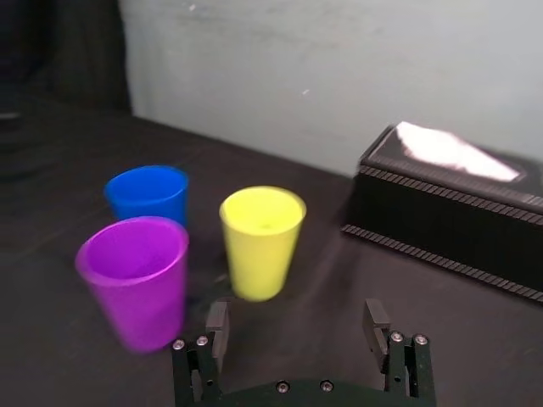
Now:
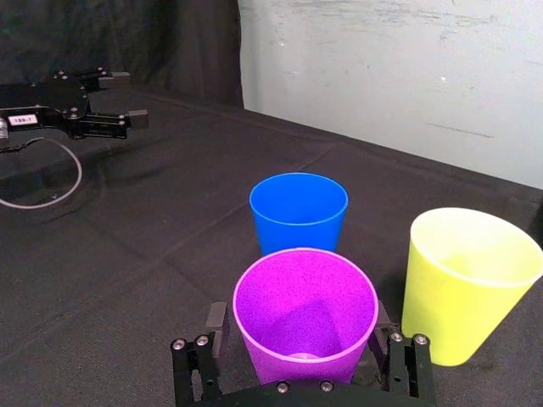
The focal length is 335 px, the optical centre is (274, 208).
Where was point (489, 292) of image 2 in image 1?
[262, 238]
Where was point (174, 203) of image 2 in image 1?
[50, 201]
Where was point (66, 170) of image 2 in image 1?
out of view
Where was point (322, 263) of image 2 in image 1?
[151, 227]
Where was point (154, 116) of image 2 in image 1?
[30, 119]
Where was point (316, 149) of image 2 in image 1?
[191, 151]
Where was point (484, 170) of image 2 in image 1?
[343, 167]
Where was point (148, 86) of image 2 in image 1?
[26, 87]
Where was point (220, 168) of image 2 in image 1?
[99, 168]
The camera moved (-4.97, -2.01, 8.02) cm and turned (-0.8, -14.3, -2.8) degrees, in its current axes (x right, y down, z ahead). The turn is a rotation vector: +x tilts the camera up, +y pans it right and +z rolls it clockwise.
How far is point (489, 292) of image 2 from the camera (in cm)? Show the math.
Same point in image 1: (262, 238)
Lens distortion: small
Corrected for the turn = (262, 238) rotated by (0.8, 14.3, 2.8) degrees = (345, 235)
Shift in x = 345 − 489 = -144 px
Pixels from centre = 345 − 274 = 71 px
Depth = (focal length × move right − pixels from centre × move ahead) ÷ shift = (335 × (-4.97) − 71 × 8.02) ÷ (-144) = (-1664.95 − 569.42) ÷ (-144) = -2234.37 ÷ (-144) = 15.5 cm
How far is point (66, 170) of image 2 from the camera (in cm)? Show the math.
Same point in image 1: out of view, so can't triangulate
Estimated depth ≈ 43.2 cm
